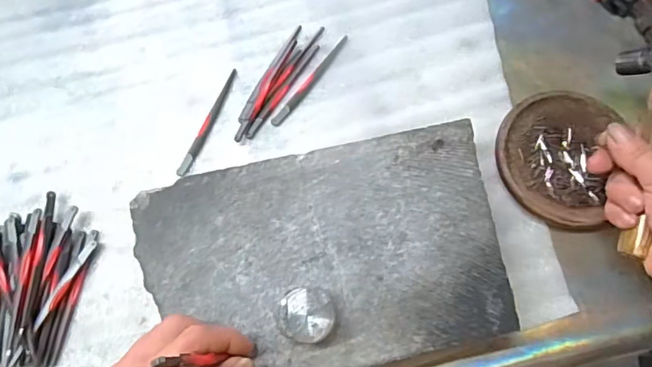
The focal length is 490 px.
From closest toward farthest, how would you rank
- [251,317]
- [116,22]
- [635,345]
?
[251,317] → [635,345] → [116,22]

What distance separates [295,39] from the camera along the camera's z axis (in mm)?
433

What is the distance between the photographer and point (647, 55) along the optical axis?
35.5cm

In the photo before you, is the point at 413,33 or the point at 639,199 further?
the point at 413,33

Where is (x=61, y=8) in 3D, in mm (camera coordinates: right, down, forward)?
(-240, -159, 444)

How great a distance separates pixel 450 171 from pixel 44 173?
0.33 metres

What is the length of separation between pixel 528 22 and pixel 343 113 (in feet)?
0.63

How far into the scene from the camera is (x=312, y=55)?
43.0 cm

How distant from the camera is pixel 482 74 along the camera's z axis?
433mm

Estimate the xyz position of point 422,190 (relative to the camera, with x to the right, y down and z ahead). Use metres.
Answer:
(0.069, 0.005, 0.345)

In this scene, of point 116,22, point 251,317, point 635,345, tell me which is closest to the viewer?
point 251,317

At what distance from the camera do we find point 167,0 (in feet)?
1.46

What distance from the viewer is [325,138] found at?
415mm

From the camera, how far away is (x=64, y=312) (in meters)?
0.38

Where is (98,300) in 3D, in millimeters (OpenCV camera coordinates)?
(-177, 91, 381)

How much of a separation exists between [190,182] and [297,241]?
0.09 metres

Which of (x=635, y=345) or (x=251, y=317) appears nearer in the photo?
(x=251, y=317)

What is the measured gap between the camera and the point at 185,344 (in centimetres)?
26.7

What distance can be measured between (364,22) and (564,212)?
0.768ft

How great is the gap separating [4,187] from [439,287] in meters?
0.35

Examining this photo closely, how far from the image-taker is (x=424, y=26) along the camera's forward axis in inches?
17.27

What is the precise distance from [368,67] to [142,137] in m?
0.20
